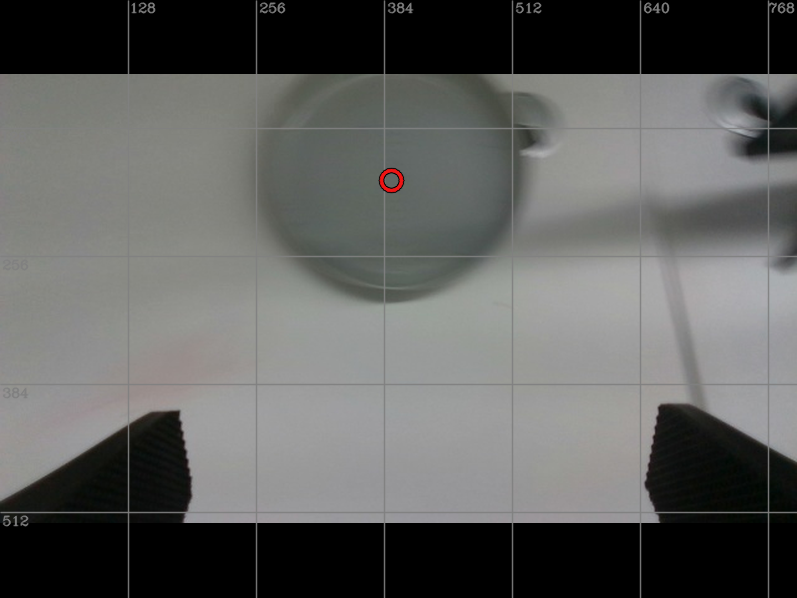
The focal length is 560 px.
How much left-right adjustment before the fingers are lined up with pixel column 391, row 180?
Left by 1.2 cm.
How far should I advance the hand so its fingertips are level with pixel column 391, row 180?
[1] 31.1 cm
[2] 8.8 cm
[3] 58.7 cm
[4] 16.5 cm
1
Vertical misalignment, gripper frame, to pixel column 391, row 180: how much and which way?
Up by 1.4 cm.
